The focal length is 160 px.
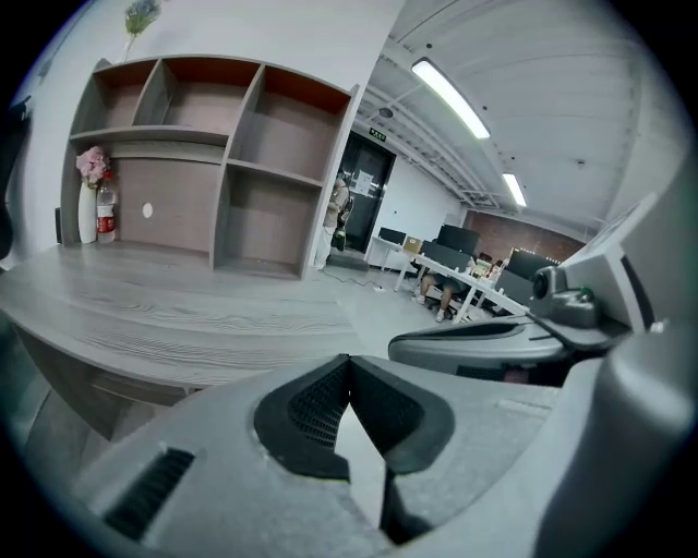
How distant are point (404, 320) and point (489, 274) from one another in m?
1.167

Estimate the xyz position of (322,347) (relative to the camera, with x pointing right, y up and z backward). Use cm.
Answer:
(-4.4, -11.5, -25.6)

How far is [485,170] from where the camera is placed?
7.887 feet

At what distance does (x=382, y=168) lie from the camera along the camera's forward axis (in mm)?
3215

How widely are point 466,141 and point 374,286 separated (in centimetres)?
296.1

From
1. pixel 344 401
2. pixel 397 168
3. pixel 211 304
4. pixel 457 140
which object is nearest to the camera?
pixel 344 401

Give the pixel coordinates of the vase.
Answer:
(87,213)

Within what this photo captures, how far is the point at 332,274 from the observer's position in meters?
2.672

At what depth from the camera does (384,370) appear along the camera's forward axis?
0.269 ft

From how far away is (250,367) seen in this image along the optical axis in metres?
0.177

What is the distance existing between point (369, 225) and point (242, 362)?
3713mm

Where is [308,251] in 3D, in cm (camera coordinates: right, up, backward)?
(-11.8, 7.4, -45.9)

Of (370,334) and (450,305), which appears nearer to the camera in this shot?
(370,334)

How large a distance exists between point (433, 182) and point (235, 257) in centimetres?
487.7

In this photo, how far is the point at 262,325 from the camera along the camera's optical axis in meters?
0.257

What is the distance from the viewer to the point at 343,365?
0.320ft

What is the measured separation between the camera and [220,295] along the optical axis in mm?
283

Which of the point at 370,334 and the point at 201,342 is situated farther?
the point at 370,334
